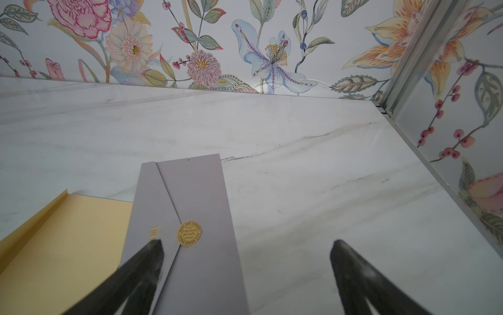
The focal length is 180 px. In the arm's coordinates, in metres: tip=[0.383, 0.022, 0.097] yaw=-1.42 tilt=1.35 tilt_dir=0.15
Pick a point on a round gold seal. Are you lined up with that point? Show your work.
Round gold seal: pixel (189, 234)
Spot straight below the gripper: (245, 298)
Gap right in the picture: about -0.060 m
Gap up in the picture: about 0.051 m
Picture right, in the arm's axes = (cos(yaw), sin(yaw)) = (cos(-1.42), sin(-1.42)) = (0.150, -0.989)
Picture up, in the arm's axes = (-sin(yaw), cos(yaw)) = (0.989, 0.150)
Move = gap right * picture right + gap up * picture up = -0.060 * (0.150, -0.989) + 0.051 * (0.989, 0.150) = (0.041, 0.067) m
Goal = tip + move = (0.383, 0.022) + (0.041, 0.067) = (0.424, 0.089) m
Distance to move = sqrt(0.041^2 + 0.067^2) = 0.079 m
Lined up (within 0.02 m)? 0.079 >= 0.02, so no
